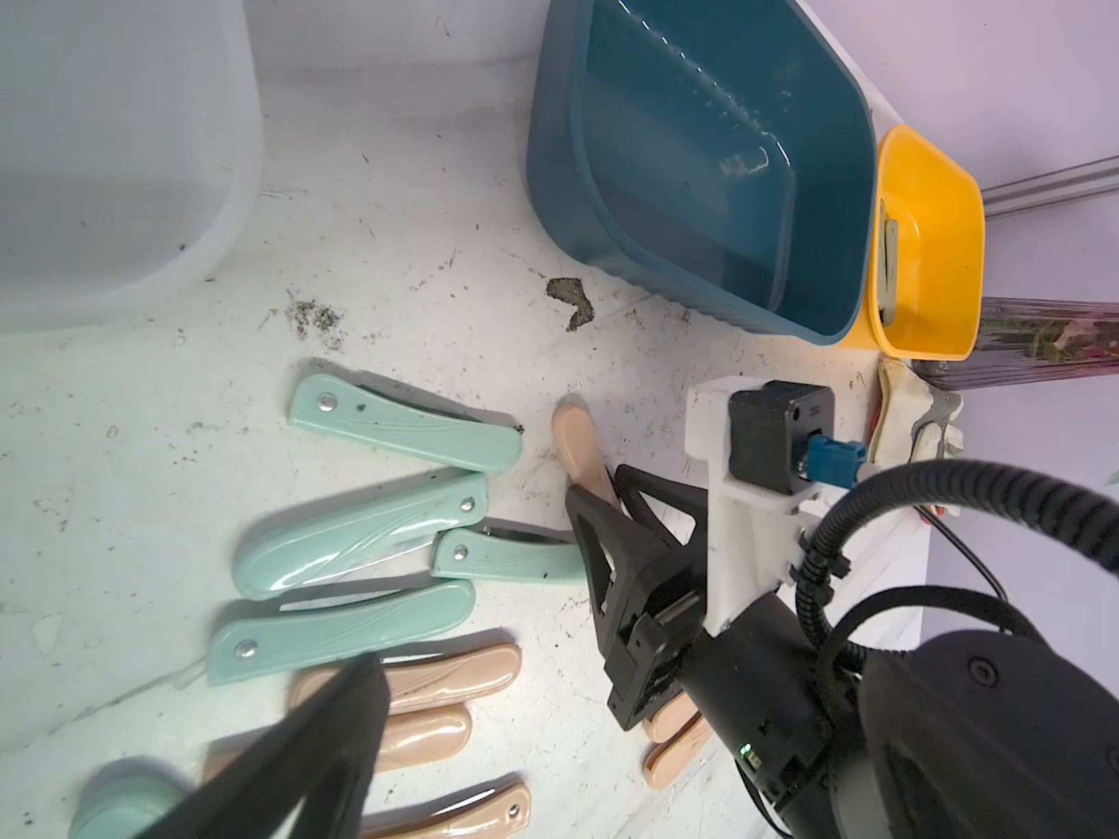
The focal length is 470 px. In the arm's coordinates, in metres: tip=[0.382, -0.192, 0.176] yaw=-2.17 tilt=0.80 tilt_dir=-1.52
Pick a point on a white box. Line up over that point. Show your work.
White box: at (115, 145)
Where the gripper would land: (420, 531)
Offset right in the picture ≈ -0.091 m
Offset up in the picture ≈ 0.132 m
Picture right, in the arm's axes = (cos(yaw), sin(yaw)) = (cos(-2.17), sin(-2.17)) = (-0.564, -0.826)
Picture up, in the arm's axes = (-sin(yaw), cos(yaw)) = (0.826, -0.564)
Move = offset right × picture right + offset up × picture up = -0.091 × (-0.564, -0.826) + 0.132 × (0.826, -0.564) = (0.160, 0.001) m
Target = tip + move = (0.382, -0.192) + (0.160, 0.001) = (0.542, -0.191) m
Length of the move = √(0.160² + 0.001²) = 0.160 m
Lined up before the move (within 0.02 m)? 0.160 ≥ 0.02, so no
